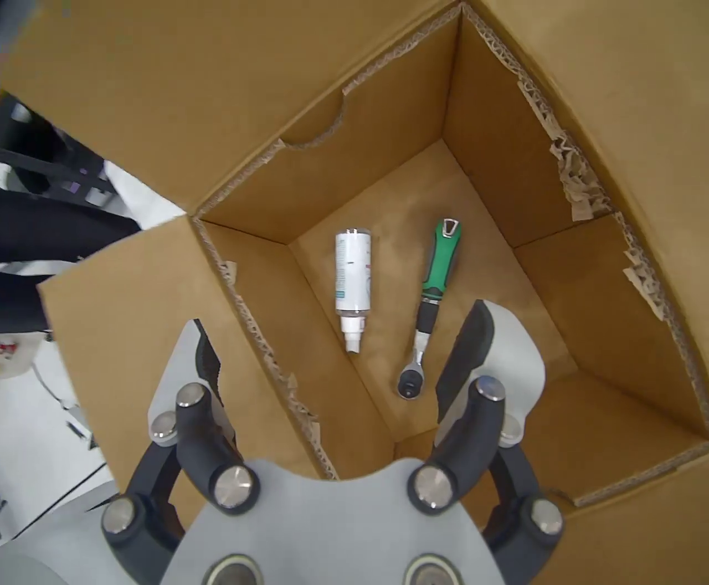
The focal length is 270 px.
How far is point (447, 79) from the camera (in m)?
0.214
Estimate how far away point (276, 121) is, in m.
0.183
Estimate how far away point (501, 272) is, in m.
0.289
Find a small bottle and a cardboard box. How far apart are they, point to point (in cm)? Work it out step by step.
Small bottle: at (353, 244), depth ~ 29.4 cm
Cardboard box: at (286, 124), depth ~ 18.7 cm
Offset across the image ~ 8.4 cm
Depth offset = 29.4 - 18.7 = 10.7 cm
Distance = sqrt(offset across the image**2 + depth offset**2) = sqrt(8.4**2 + 10.7**2) = 13.6 cm
